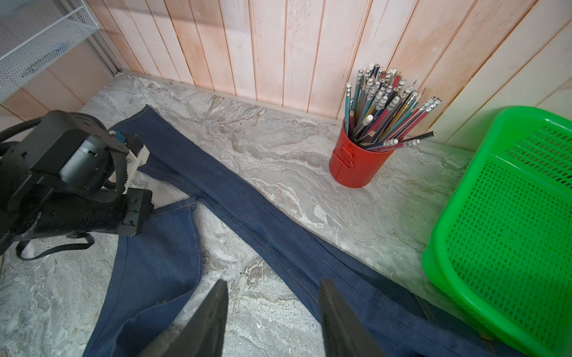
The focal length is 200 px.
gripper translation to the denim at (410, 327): Right: 0.176 m / down: 0.194 m / forward: 0.089 m.
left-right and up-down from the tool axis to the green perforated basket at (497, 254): Right: 0.371 m / down: 0.171 m.
